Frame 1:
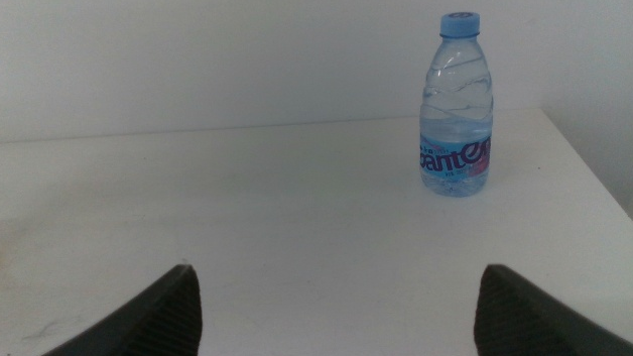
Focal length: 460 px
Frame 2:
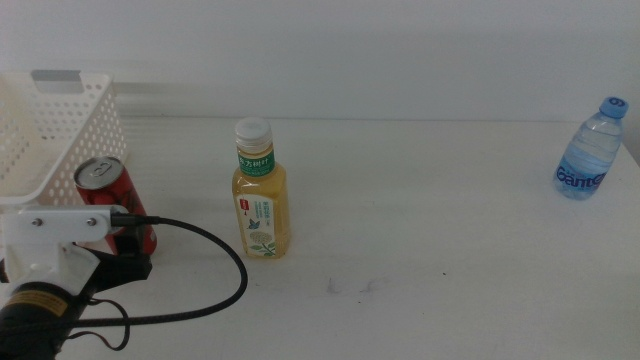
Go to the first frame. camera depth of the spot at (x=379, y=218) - 43.1 cm
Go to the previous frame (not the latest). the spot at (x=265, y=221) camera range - 44.3 cm
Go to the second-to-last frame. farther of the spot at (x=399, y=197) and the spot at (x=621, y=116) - The spot at (x=621, y=116)
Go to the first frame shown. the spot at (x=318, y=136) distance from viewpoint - 59.3 cm
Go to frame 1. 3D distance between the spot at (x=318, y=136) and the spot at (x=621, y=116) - 39.9 cm
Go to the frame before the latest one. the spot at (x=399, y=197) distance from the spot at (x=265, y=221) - 13.6 cm
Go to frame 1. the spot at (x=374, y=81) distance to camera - 60.7 cm
